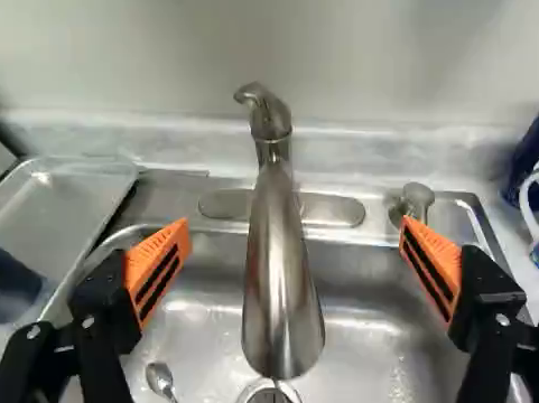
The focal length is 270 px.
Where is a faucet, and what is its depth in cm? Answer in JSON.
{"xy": [279, 299], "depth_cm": 15.1}
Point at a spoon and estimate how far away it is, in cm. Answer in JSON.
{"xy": [161, 380], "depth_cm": 43.2}
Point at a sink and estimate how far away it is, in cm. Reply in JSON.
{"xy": [350, 331], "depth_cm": 47.8}
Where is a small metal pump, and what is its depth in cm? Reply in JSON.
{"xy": [415, 199], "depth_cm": 36.0}
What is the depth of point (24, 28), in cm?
35.8
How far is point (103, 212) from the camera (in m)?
0.42
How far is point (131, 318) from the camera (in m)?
0.12
